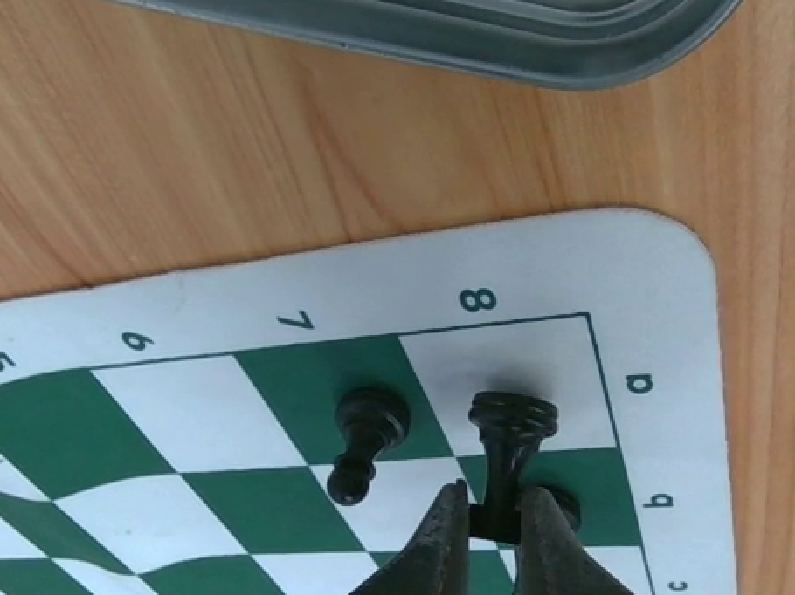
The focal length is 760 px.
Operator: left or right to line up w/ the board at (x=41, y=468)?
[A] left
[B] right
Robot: [A]
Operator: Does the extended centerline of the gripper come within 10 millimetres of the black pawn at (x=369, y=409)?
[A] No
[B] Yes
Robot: [A]
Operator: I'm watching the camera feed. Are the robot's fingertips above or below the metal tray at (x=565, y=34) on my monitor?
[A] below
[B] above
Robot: [A]
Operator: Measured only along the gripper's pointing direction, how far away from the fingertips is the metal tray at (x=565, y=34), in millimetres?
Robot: 16 millimetres
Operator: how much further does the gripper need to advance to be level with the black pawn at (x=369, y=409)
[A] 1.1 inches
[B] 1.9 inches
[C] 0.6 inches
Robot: [C]
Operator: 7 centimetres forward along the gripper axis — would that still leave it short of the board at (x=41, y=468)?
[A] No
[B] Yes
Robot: [A]
